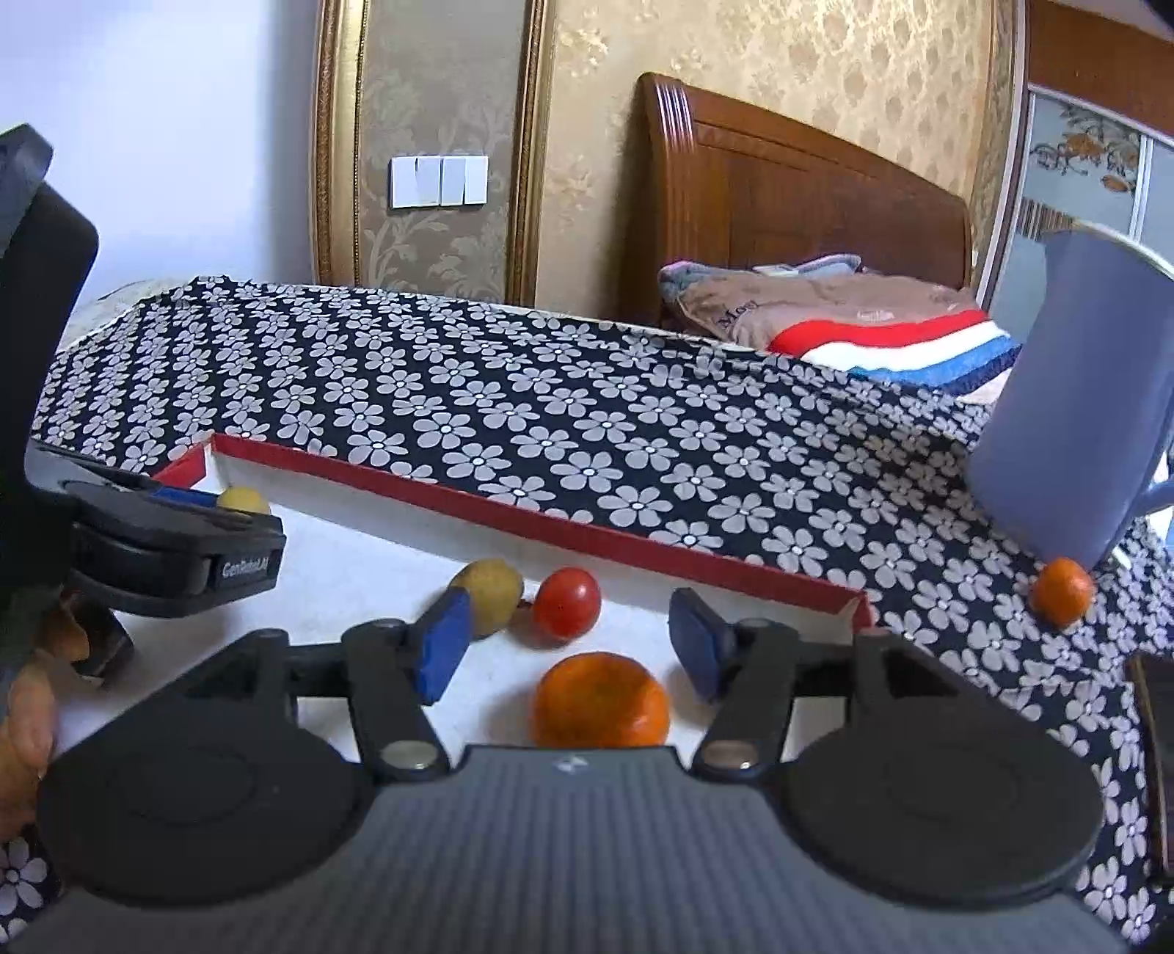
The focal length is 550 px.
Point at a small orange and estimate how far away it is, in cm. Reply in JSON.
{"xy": [596, 700], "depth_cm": 15.2}
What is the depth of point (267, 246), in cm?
82.2
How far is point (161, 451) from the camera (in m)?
0.286
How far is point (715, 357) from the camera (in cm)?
46.3
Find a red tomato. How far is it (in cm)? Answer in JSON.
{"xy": [569, 601], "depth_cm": 19.1}
